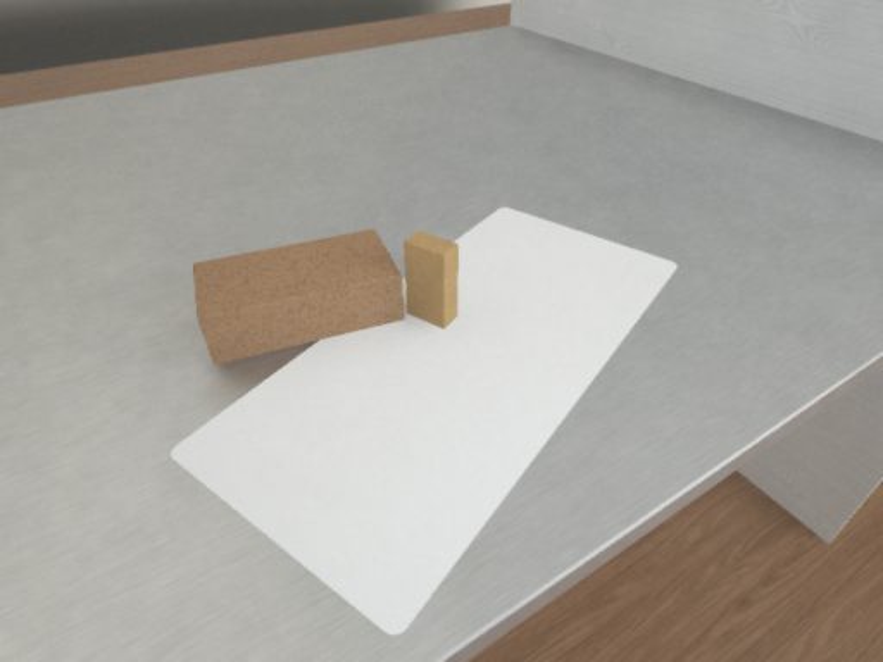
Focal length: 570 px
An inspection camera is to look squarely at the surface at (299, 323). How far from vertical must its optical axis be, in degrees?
90
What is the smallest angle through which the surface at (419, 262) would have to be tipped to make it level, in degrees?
90
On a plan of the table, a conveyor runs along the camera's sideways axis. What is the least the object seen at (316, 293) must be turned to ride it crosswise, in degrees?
69
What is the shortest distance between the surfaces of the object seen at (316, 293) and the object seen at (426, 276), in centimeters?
0.5
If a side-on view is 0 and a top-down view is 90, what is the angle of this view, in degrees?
40
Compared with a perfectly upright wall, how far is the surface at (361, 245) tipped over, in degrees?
90
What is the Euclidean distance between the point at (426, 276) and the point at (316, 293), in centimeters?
9.6
